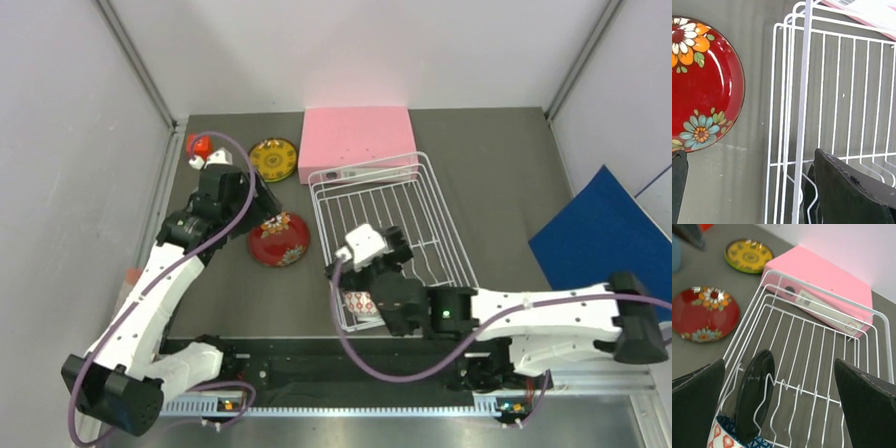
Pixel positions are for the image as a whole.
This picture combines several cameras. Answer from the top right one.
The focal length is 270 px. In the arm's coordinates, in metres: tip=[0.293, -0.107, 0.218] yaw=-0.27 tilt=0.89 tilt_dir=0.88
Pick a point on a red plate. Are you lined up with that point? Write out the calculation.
Red plate: at (676, 82)
Where the gripper would land, going straight down: (680, 126)
Error right in the picture ≈ -0.003 m
Error up in the picture ≈ 0.052 m
Picture right, in the arm's axes = (cos(yaw), sin(yaw)) = (cos(-0.27), sin(-0.27)) = (0.964, -0.267)
Picture up, in the arm's axes = (-sin(yaw), cos(yaw)) = (0.267, 0.964)
Move = error right × picture right + error up × picture up = -0.003 × (0.964, -0.267) + 0.052 × (0.267, 0.964) = (0.011, 0.051) m
New position = tip + move = (0.293, -0.107) + (0.011, 0.051) = (0.304, -0.056) m
Distance to move = √(0.011² + 0.051²) = 0.052 m
Lined up (within 0.02 m)? 0.052 ≥ 0.02, so no
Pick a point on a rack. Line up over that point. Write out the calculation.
Rack: at (846, 128)
Where the gripper would land, going straight down: (680, 126)
Error right in the picture ≈ 0.273 m
Error up in the picture ≈ -0.017 m
Picture right, in the arm's axes = (cos(yaw), sin(yaw)) = (cos(-0.27), sin(-0.27)) = (0.964, -0.267)
Picture up, in the arm's axes = (-sin(yaw), cos(yaw)) = (0.267, 0.964)
Move = error right × picture right + error up × picture up = 0.273 × (0.964, -0.267) + (-0.017) × (0.267, 0.964) = (0.259, -0.089) m
New position = tip + move = (0.293, -0.107) + (0.259, -0.089) = (0.552, -0.196) m
Distance to move = √(0.259² + (-0.089)²) = 0.274 m
Already lined up (within 0.02 m)? 0.274 ≥ 0.02, so no
